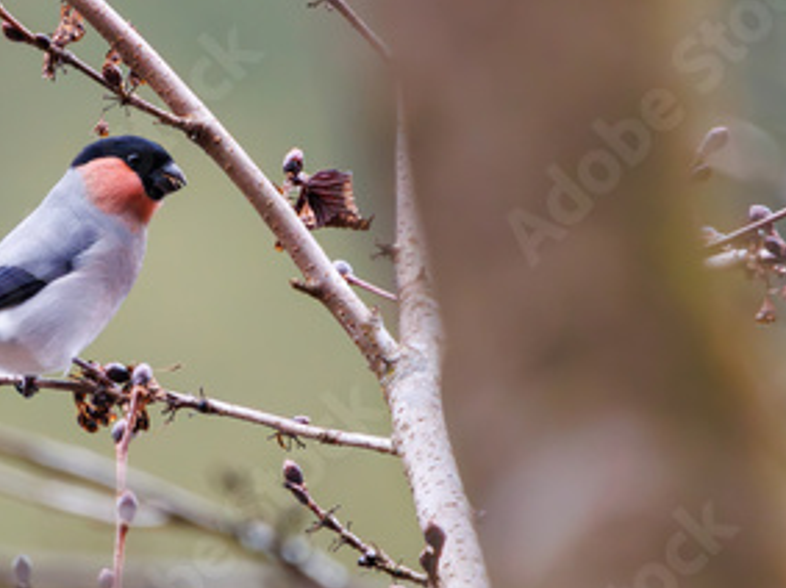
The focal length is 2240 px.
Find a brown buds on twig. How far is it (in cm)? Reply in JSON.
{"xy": [343, 531], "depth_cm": 64.4}
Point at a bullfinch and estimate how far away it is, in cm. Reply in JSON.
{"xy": [51, 270], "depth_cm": 88.9}
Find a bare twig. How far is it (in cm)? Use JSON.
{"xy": [65, 386], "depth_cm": 69.3}
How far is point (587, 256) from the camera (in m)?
0.462
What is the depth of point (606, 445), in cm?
46.2
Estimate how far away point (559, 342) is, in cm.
46.3
